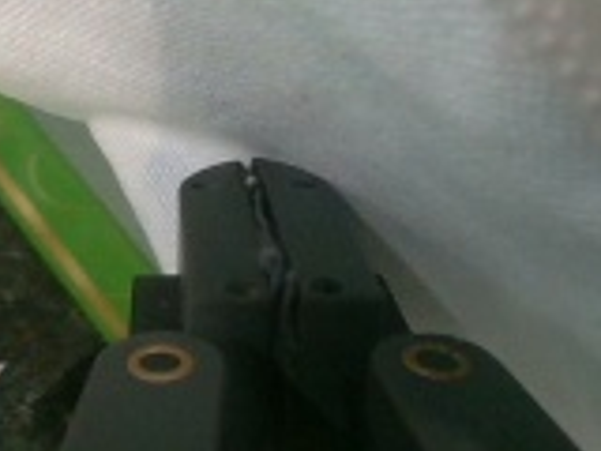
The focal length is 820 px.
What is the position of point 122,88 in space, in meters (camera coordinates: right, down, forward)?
(-0.021, -0.016, 0.092)

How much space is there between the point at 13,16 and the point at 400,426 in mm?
69

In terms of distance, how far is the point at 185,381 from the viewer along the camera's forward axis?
6.9 cm

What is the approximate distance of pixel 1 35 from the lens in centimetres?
10.1

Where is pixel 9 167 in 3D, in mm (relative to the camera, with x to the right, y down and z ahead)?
(-44, -9, 117)

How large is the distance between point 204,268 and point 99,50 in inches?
1.52

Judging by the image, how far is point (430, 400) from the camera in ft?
0.23

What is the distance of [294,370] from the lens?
0.261 ft

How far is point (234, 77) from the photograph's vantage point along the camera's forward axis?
3.47 inches

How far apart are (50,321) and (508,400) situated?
0.07 metres

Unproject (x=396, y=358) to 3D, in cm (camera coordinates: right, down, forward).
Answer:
(0.8, 1.2, 7.5)

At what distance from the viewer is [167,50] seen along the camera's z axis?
9.9 centimetres

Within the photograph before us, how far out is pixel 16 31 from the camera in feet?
0.33

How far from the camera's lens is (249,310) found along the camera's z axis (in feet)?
0.26

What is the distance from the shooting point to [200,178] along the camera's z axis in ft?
0.31
